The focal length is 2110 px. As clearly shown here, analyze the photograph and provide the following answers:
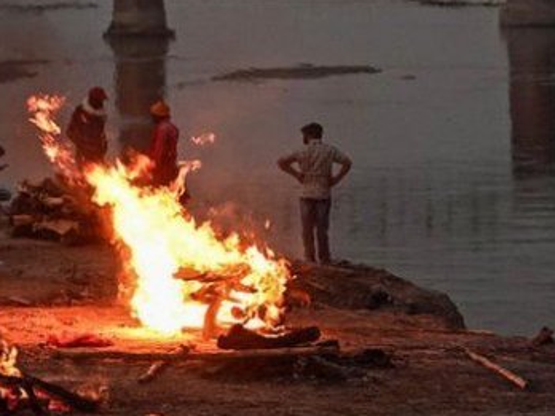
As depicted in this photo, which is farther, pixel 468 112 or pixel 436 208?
pixel 468 112

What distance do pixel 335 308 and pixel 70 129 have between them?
5.66m

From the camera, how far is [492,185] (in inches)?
1475

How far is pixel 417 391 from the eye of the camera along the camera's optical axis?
1544 centimetres

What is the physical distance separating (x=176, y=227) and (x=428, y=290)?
14.8ft

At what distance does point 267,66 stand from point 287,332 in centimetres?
6264

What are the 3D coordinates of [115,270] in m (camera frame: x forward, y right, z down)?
(22.70, -1.73, 0.66)

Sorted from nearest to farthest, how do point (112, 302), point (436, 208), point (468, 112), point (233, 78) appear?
point (112, 302) → point (436, 208) → point (468, 112) → point (233, 78)

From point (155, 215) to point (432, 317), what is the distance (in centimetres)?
303

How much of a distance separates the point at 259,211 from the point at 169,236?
1412cm

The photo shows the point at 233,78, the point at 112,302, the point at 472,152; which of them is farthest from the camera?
the point at 233,78

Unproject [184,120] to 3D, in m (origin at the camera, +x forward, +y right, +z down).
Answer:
(52.92, -2.34, -2.20)

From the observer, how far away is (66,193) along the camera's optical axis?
25.9m

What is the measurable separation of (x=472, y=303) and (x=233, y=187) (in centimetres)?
1364

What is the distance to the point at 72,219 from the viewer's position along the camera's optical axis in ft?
83.3

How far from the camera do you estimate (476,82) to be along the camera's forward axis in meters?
67.9

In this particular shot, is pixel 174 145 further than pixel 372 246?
No

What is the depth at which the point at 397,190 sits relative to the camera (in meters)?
37.0

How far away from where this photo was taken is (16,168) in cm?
4069

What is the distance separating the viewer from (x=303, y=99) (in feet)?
199

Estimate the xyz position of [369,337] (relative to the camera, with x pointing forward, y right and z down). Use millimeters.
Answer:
(18273, 792, 1114)

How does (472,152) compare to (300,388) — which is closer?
(300,388)

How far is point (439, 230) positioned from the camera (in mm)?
30851
